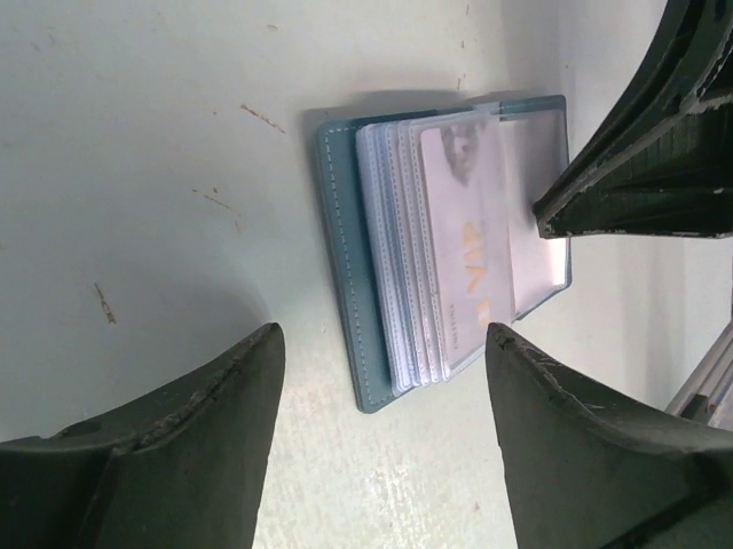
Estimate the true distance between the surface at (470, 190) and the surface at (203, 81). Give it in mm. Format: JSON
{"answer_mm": 99}

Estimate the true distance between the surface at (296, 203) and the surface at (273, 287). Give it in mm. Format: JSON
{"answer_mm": 27}

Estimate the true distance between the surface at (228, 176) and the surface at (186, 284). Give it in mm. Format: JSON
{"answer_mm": 32}

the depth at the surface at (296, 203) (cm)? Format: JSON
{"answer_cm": 15.6}

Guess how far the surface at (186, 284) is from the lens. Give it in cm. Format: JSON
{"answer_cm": 13.5}

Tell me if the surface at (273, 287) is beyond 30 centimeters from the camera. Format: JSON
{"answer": false}

